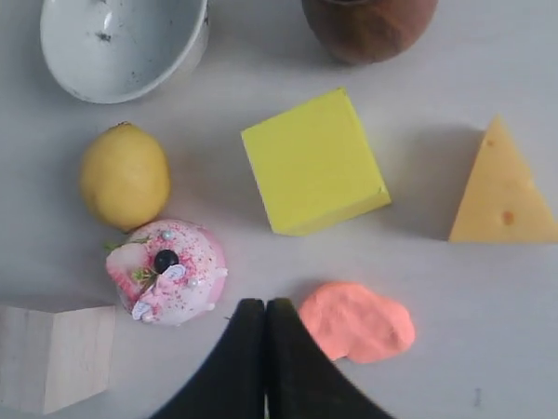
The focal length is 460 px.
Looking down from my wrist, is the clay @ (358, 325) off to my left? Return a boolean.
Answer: False
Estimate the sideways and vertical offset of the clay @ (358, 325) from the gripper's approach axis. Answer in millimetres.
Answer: Right 57 mm / down 86 mm
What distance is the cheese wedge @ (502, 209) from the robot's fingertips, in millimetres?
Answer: 167 mm
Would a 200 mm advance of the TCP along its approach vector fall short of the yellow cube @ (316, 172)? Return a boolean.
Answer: False
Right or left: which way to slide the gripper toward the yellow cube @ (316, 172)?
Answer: Right
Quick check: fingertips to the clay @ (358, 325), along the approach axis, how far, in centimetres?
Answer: 12.6 cm
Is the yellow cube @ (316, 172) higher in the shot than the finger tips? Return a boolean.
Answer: True
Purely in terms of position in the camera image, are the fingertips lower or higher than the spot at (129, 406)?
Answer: Higher
